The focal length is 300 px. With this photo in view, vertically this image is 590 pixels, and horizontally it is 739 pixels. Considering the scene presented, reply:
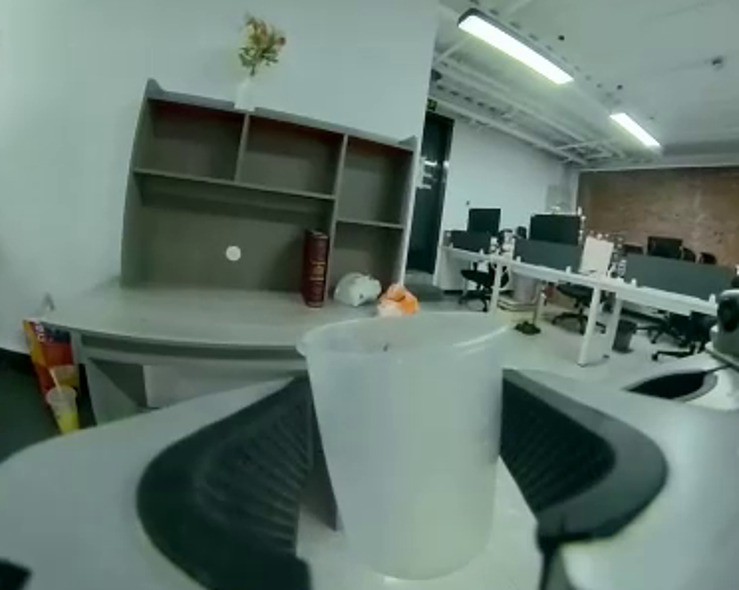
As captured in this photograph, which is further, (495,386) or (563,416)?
(495,386)

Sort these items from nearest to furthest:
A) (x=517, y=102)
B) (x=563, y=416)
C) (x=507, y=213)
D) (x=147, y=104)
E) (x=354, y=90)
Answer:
(x=563, y=416) → (x=147, y=104) → (x=354, y=90) → (x=517, y=102) → (x=507, y=213)

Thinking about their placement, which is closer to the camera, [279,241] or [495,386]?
[495,386]

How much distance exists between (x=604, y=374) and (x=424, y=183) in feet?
9.140

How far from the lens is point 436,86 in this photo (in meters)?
3.005

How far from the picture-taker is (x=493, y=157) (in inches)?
147.77

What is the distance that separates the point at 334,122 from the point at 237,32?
0.484 meters

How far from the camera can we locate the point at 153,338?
0.552 meters

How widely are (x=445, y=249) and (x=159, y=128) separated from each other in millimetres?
3331

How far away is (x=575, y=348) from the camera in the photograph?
2547 millimetres

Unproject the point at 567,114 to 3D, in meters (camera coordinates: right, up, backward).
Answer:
(2.594, 2.287, -2.961)

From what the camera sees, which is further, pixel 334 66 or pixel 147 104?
pixel 334 66

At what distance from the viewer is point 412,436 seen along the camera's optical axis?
2.99 inches

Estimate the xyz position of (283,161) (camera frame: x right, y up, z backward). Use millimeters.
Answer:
(-304, 446, -943)

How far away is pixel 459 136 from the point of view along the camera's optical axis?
3.494 m

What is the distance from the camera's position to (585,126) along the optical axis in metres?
3.138

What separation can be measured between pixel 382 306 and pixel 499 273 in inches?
101.74

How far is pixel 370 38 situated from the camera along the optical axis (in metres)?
0.894

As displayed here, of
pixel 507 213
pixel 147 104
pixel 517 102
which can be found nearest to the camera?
pixel 147 104

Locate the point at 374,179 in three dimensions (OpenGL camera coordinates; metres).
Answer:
(0.015, 0.432, -1.068)

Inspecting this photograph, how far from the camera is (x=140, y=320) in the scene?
0.605 meters

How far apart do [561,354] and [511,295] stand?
1.019 m

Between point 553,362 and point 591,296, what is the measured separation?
126.5 centimetres
